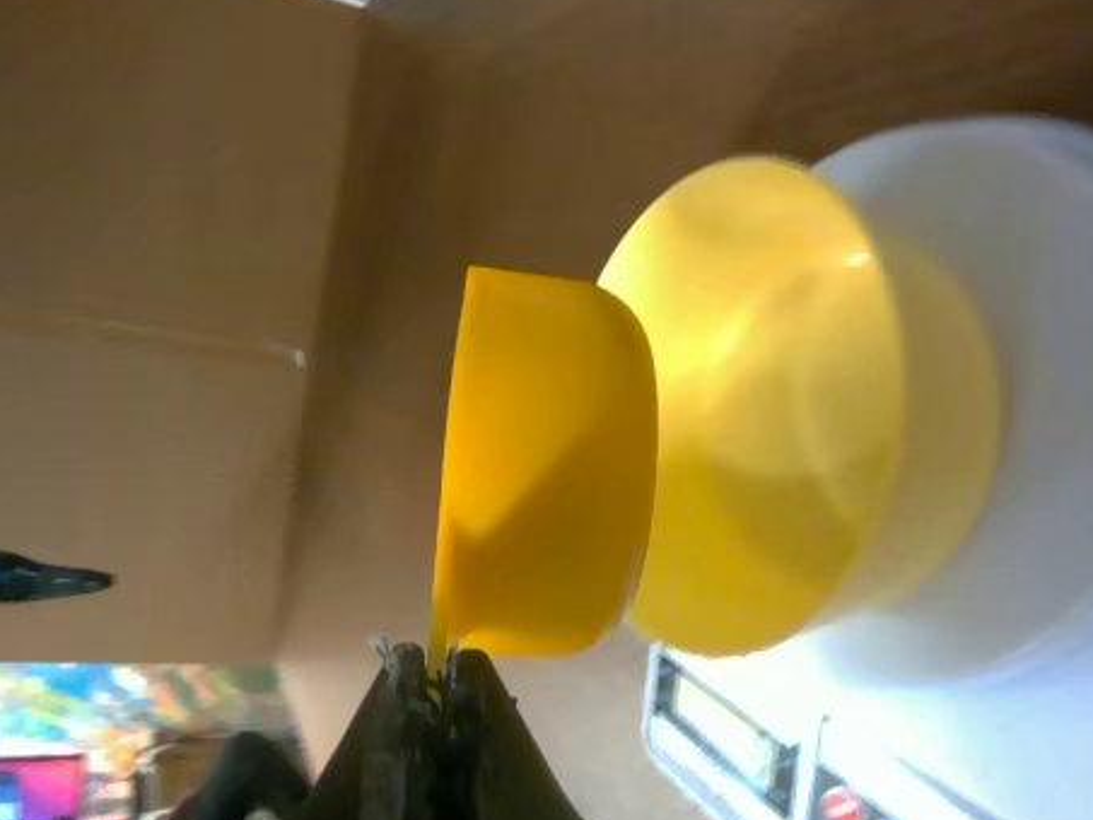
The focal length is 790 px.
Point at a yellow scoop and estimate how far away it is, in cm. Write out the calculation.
Pixel: (548, 420)
Edges: (534, 655), (564, 280)
Apparent size = sqrt((564 - 534)^2 + (655 - 280)^2) = 376 px
Actual size: about 5.6 cm
Distance = focal length * actual size / apparent size = 790 * 5.6 / 376 = 11.8 cm
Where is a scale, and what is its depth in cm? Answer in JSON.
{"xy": [1000, 705], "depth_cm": 17.5}
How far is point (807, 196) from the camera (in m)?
0.169
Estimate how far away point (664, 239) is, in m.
0.218
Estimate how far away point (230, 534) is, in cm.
95.5
